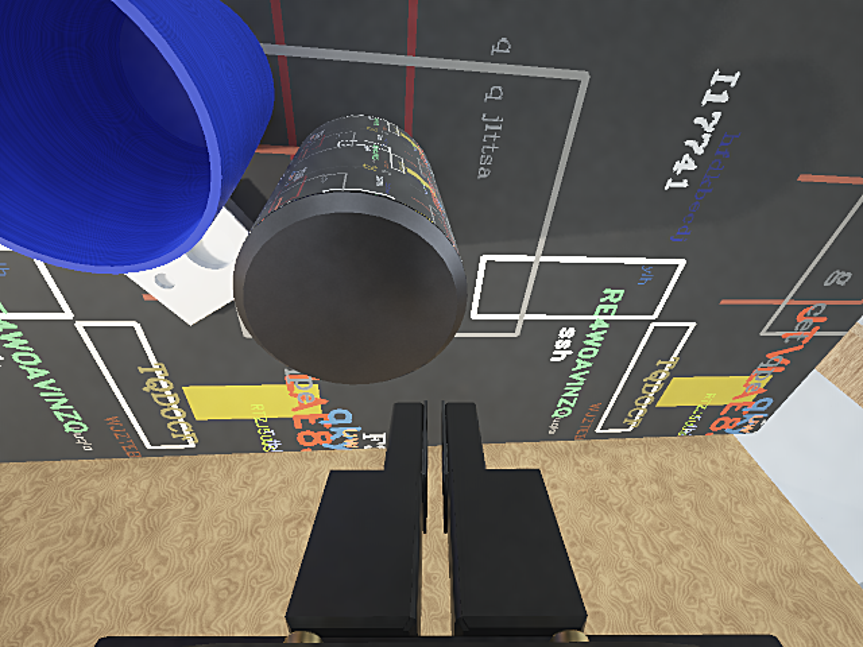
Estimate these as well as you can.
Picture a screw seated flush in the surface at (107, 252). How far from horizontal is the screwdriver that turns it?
About 1°.
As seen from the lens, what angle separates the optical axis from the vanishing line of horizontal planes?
About 52°.
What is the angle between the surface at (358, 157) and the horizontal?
About 90°.
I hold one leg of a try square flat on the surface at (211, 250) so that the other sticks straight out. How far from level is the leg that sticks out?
About 90°.
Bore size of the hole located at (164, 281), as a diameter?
About 1 cm.
